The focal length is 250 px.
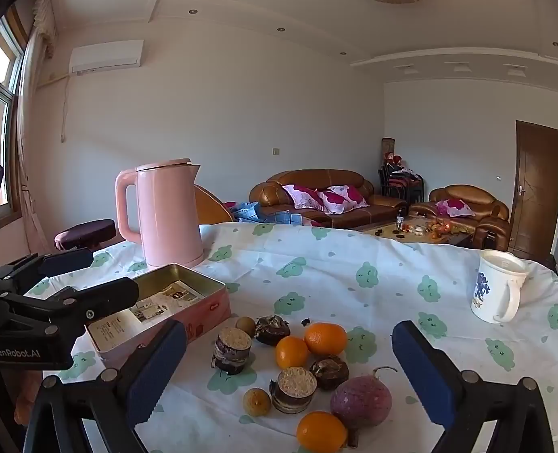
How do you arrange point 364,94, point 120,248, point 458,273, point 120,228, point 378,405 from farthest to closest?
point 364,94 → point 120,248 → point 120,228 → point 458,273 → point 378,405

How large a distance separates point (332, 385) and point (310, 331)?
0.222ft

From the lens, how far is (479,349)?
21.4 cm

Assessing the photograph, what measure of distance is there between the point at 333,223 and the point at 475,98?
343.7cm

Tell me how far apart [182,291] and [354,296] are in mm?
288

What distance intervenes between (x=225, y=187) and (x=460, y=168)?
12.071ft

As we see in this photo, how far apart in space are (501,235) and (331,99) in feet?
10.224

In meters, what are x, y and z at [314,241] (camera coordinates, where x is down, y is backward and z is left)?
(0.031, -0.517, -0.074)

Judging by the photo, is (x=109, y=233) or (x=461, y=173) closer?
(x=109, y=233)

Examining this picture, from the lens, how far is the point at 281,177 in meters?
2.969

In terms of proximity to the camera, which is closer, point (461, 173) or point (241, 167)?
point (241, 167)

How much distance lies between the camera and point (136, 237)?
501mm

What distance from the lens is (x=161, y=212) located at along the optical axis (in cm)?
46.3

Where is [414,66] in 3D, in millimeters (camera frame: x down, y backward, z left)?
(-2731, -3024, -2166)

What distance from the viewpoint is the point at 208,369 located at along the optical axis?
9.17 inches

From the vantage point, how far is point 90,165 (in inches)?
74.12

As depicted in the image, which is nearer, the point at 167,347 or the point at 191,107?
the point at 167,347

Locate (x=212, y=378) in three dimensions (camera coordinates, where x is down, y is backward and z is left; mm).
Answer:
(158, -219, 73)

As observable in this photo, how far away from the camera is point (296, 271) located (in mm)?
467

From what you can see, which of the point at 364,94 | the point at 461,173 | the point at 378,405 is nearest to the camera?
the point at 378,405

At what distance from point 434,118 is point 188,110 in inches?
153.30

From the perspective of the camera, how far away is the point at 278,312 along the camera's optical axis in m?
0.340

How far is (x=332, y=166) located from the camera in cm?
371.0
